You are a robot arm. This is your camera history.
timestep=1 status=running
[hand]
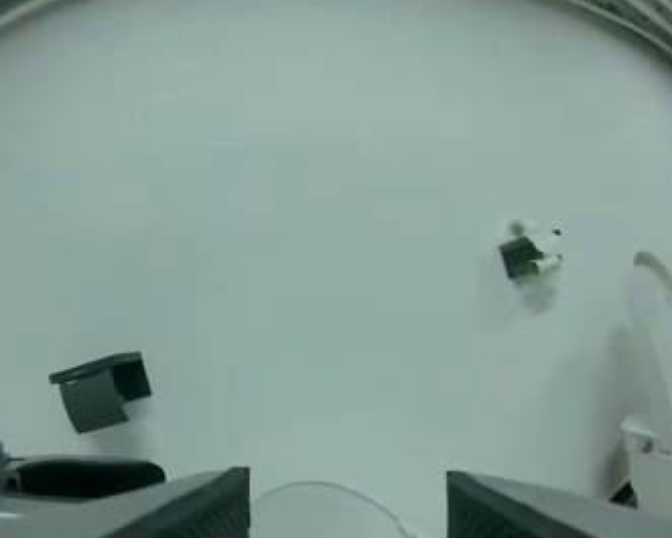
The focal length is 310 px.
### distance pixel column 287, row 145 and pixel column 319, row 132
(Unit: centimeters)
9.6cm

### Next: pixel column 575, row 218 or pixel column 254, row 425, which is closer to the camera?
pixel column 254, row 425

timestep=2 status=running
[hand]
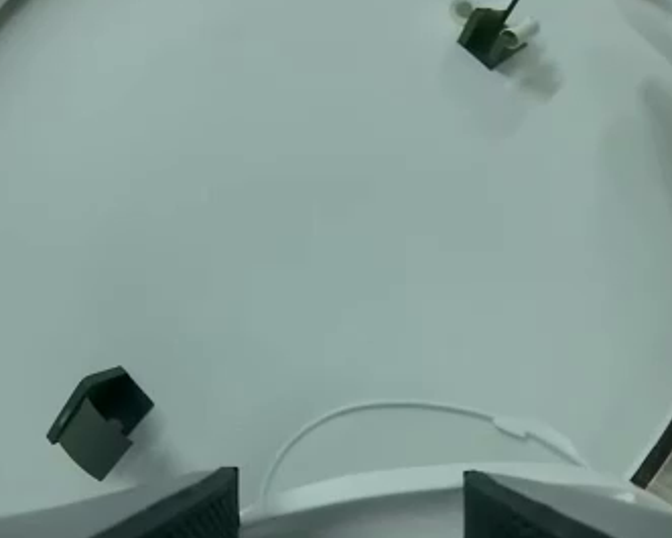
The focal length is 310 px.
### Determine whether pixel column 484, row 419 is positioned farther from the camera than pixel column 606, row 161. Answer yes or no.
no

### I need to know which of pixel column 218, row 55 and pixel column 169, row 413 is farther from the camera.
pixel column 218, row 55

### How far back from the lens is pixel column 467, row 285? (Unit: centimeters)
52.2cm

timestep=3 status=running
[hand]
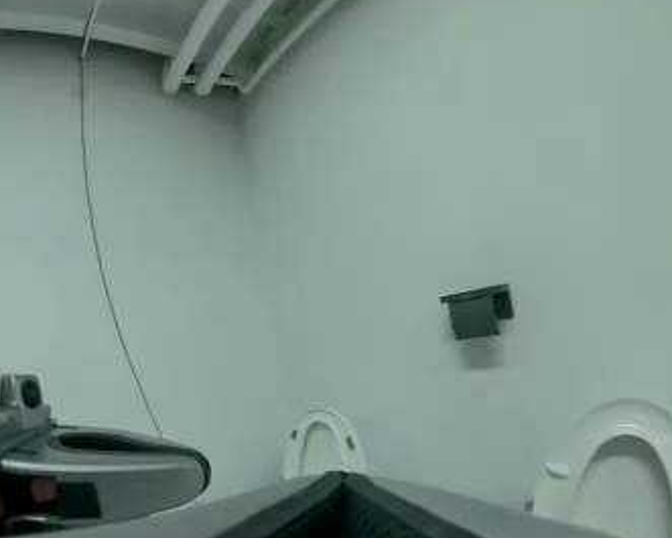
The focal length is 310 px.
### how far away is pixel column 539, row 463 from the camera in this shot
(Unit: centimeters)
68.5cm

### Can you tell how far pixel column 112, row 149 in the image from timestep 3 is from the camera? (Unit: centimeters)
130.4cm

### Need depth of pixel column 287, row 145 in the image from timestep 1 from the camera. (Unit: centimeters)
78.4cm

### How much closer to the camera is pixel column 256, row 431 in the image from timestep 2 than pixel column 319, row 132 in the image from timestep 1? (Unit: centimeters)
32.7cm

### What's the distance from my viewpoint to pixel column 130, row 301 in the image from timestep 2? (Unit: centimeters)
51.3cm

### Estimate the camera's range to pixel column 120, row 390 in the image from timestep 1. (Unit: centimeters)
55.6cm

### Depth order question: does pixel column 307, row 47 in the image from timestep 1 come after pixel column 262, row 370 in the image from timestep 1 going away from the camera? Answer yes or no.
yes

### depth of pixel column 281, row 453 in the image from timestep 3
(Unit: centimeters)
137.6cm

